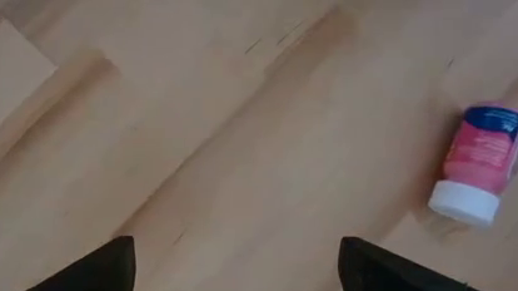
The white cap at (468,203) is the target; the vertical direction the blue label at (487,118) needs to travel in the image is down.
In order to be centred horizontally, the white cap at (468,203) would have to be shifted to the left.
